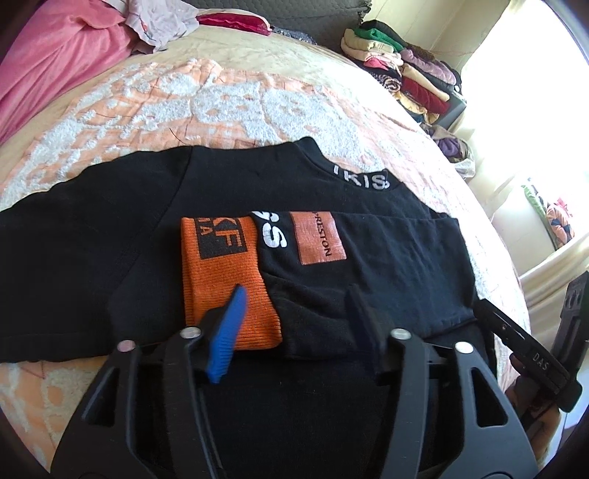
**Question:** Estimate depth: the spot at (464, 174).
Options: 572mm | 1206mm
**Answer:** 1206mm

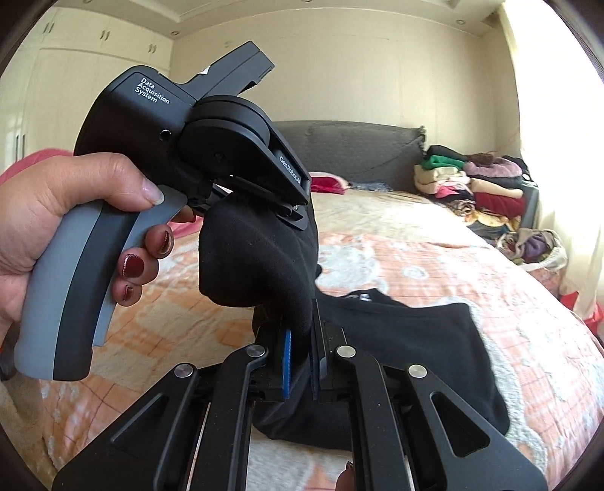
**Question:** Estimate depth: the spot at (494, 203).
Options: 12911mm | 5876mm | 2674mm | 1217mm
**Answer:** 1217mm

